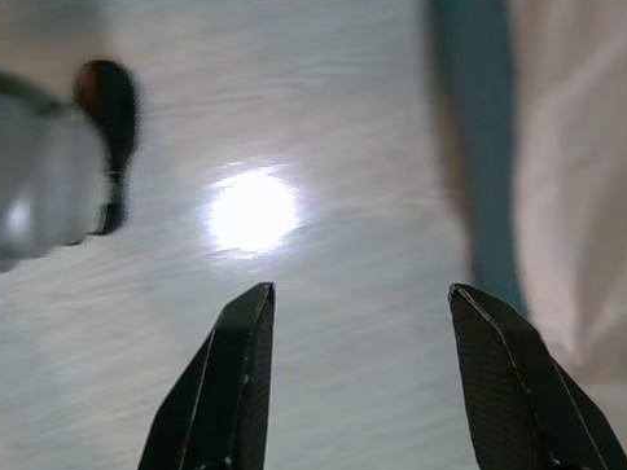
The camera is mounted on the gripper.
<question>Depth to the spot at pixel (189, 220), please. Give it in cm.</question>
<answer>Looks like 62.4 cm.</answer>
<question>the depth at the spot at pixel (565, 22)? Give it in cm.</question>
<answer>About 29.7 cm from the camera.</answer>
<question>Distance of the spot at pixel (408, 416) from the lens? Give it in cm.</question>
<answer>Around 80.3 cm.</answer>
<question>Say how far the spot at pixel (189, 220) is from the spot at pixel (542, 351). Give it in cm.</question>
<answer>About 57.3 cm, straight-line.</answer>
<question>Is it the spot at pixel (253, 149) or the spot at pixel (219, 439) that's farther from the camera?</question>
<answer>The spot at pixel (253, 149).</answer>
